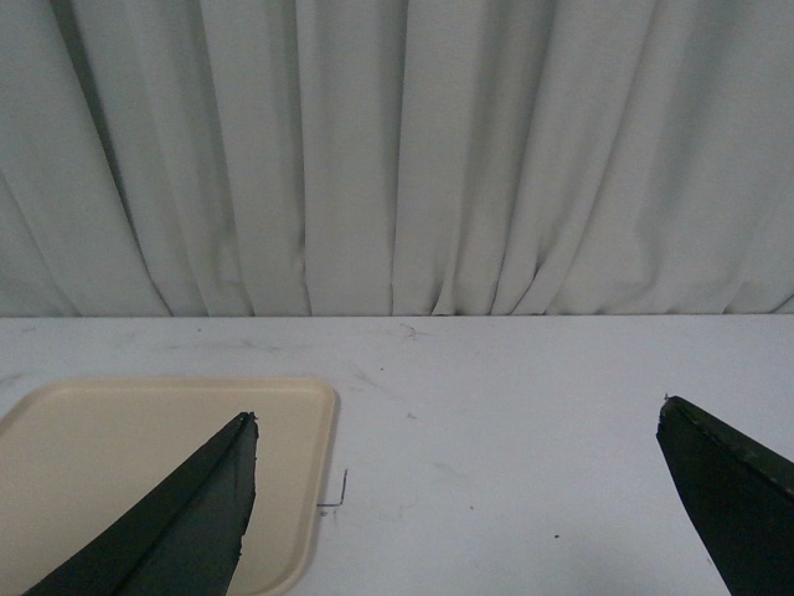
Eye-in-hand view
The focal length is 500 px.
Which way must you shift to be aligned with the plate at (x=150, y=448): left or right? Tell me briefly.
Left, no doubt.
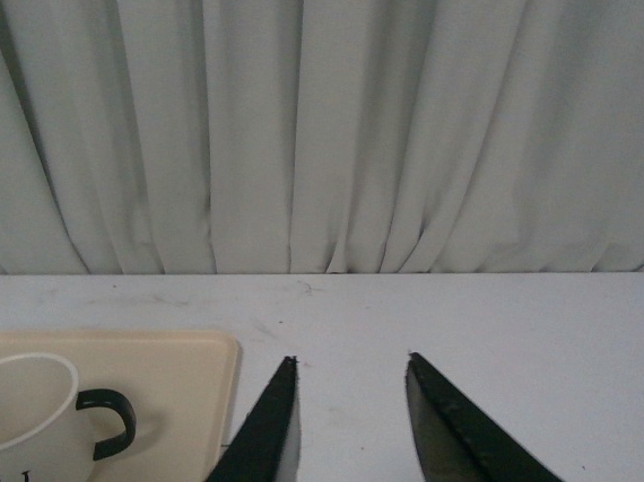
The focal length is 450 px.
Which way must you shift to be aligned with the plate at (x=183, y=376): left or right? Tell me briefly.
Left, no doubt.
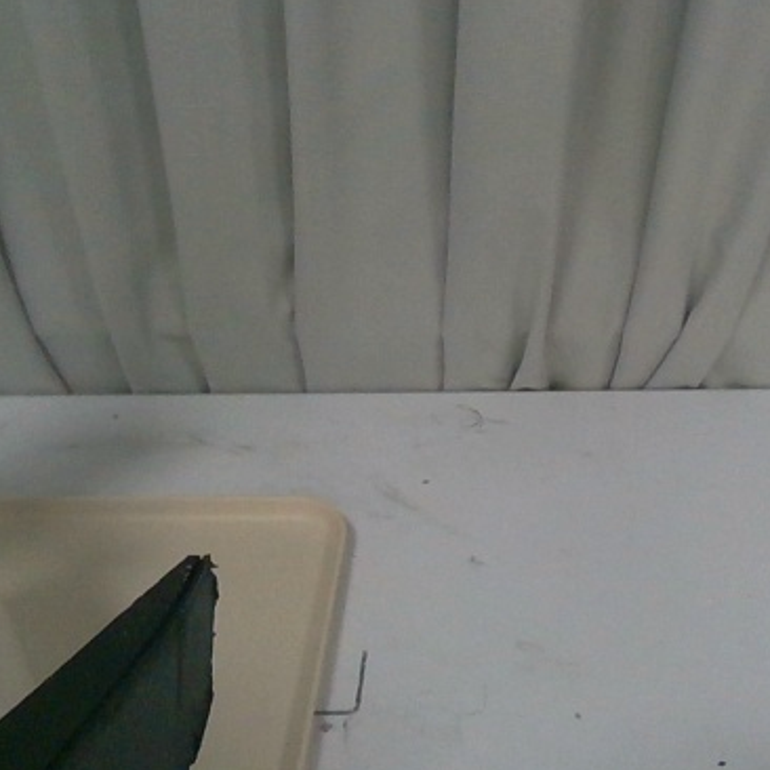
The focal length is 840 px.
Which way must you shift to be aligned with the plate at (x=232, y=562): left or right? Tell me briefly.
Left, no doubt.
